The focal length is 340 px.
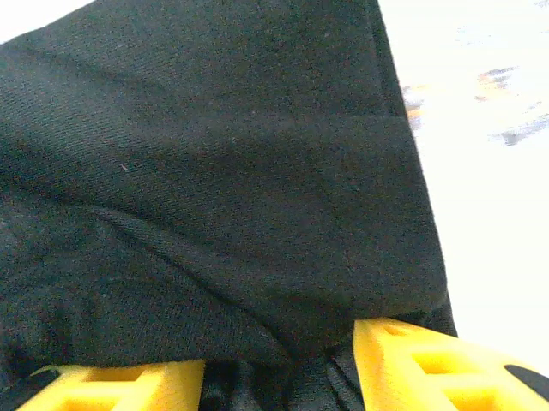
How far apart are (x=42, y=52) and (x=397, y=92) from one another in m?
0.082

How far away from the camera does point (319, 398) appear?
83 mm

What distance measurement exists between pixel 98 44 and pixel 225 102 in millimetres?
30

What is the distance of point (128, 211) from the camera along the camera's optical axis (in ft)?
0.227

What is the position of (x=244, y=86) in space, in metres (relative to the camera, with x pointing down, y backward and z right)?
(-0.027, -0.074, -0.007)

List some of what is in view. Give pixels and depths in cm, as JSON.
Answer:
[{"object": "black fabric", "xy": [214, 171], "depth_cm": 7.0}]

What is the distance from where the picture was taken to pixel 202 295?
69 mm

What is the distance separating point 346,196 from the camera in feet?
0.250

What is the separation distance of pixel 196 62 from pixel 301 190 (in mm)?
36

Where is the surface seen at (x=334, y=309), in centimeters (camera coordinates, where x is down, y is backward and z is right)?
(2.4, -7.6, 1.3)

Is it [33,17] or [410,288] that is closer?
[410,288]

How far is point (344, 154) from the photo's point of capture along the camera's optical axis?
75 mm

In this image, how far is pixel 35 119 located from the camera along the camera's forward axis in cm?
6.7

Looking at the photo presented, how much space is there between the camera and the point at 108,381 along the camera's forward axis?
65mm

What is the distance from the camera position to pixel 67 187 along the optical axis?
0.068 metres
